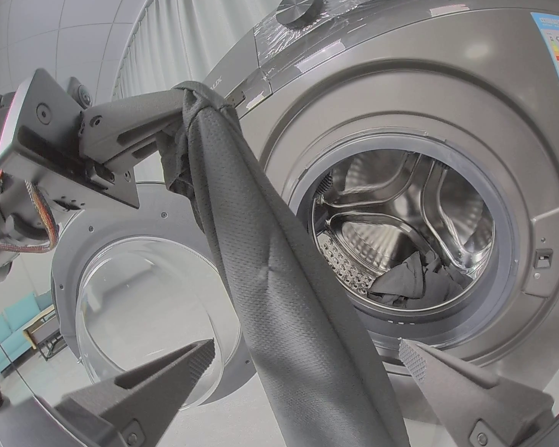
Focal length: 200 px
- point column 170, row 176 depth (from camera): 4 inches
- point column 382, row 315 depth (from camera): 13 inches
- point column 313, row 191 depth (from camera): 11 inches
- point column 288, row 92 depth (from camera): 9 inches
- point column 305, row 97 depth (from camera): 9 inches
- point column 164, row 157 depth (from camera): 4 inches
